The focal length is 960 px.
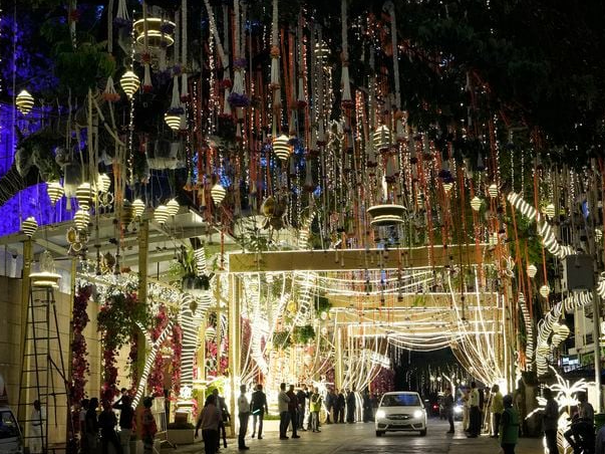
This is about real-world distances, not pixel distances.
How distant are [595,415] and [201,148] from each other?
671 cm

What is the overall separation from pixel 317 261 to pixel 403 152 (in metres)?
4.86

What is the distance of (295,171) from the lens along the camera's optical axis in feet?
56.8

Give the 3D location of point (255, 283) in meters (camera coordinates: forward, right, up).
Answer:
(27.22, -1.34, -1.61)

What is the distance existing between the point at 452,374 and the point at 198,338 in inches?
1520

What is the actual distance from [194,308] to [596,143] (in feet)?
47.1

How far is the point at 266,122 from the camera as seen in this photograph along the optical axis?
1582 centimetres

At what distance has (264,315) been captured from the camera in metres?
28.4

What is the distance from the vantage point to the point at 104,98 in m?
8.99

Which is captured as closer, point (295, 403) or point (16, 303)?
point (16, 303)

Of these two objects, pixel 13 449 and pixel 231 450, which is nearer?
pixel 13 449

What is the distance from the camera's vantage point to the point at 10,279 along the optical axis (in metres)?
19.7

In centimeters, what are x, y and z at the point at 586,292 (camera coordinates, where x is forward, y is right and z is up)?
(2105, 617, -143)

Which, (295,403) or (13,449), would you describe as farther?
(295,403)

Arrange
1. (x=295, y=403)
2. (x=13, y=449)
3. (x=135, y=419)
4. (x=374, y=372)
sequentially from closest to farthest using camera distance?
(x=13, y=449), (x=135, y=419), (x=295, y=403), (x=374, y=372)

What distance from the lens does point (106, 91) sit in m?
8.92

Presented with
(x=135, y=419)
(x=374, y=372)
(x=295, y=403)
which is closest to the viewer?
(x=135, y=419)

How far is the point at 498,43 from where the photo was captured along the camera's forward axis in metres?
8.47

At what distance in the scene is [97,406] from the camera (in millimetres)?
19315

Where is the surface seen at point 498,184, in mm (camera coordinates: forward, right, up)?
(16270, 3293, 718)

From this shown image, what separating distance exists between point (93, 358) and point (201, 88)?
12.7 meters

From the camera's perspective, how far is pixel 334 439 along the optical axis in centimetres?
2482

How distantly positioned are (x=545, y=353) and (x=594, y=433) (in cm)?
1130
